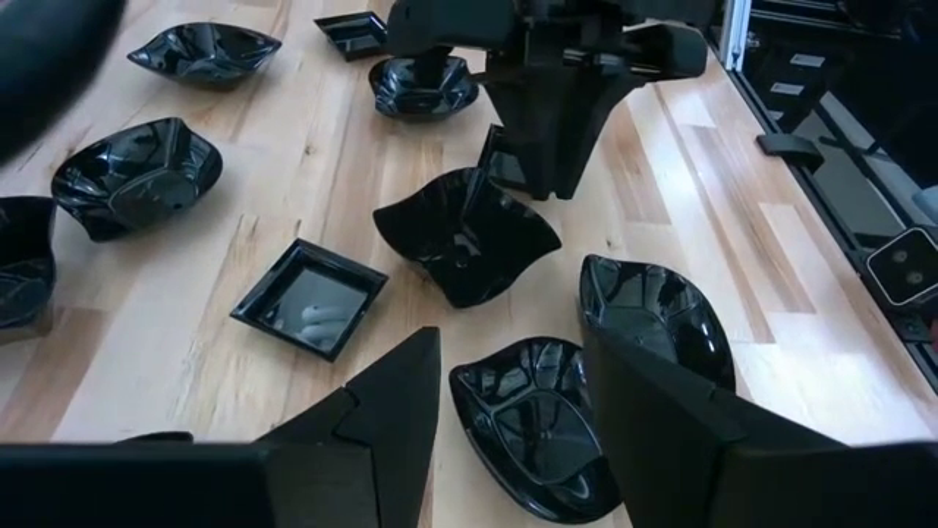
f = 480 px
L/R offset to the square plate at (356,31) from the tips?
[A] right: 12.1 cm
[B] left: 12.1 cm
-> [B]
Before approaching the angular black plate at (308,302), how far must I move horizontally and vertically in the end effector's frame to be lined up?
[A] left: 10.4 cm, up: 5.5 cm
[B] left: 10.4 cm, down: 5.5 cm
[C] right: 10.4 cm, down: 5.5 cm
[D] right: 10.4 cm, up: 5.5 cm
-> [B]
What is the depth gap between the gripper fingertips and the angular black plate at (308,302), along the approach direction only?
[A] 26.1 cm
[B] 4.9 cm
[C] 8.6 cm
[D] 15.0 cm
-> [D]
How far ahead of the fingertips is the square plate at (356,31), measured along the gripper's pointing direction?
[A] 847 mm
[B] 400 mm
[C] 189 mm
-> [B]
